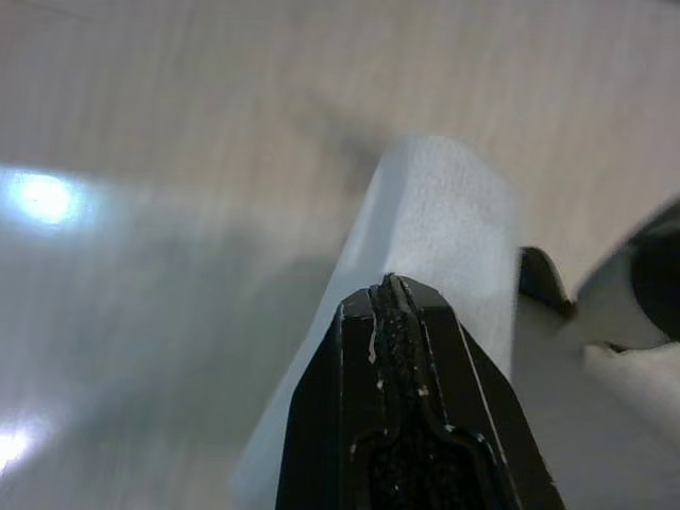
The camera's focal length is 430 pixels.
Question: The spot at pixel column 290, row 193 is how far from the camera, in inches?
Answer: Approx. 24.7 in

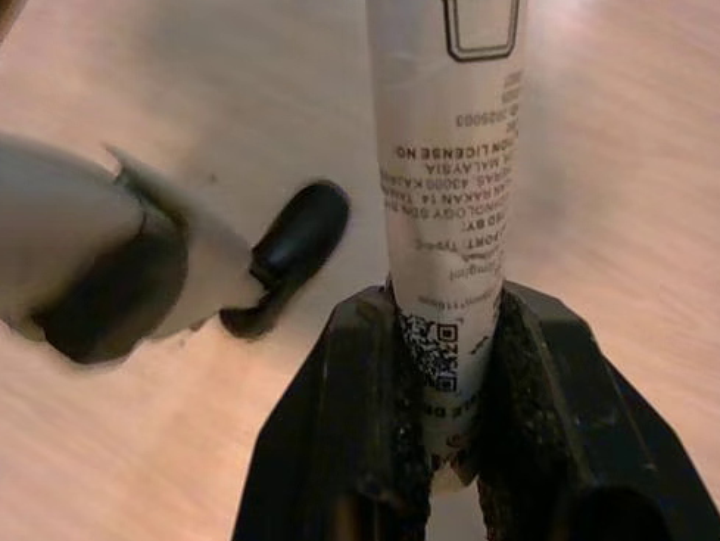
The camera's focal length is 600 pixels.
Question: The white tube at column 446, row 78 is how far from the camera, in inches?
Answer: Approx. 2.4 in

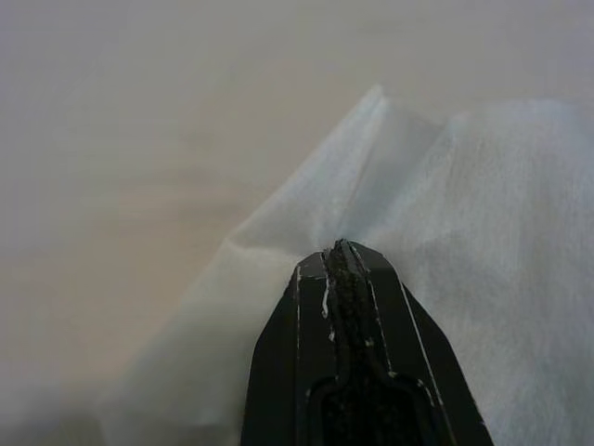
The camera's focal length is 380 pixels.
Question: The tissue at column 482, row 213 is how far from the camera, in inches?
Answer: Approx. 3.7 in

